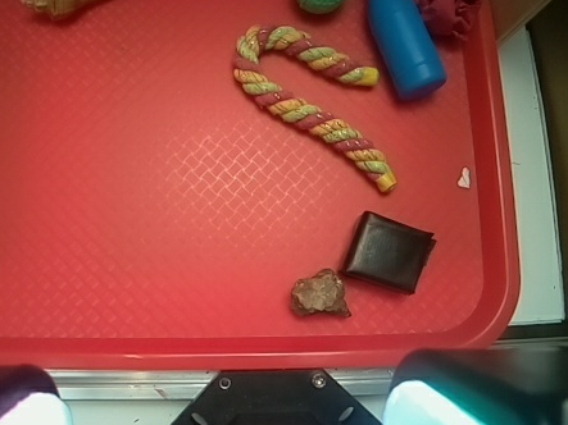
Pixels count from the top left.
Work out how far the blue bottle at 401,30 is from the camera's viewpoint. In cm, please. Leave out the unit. 29.2
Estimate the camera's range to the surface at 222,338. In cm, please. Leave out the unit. 26.9
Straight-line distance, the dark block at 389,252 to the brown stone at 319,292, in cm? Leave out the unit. 5.0
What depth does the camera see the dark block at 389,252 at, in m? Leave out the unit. 0.275
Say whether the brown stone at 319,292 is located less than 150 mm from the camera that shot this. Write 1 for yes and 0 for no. 0
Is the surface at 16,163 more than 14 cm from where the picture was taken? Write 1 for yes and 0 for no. 1
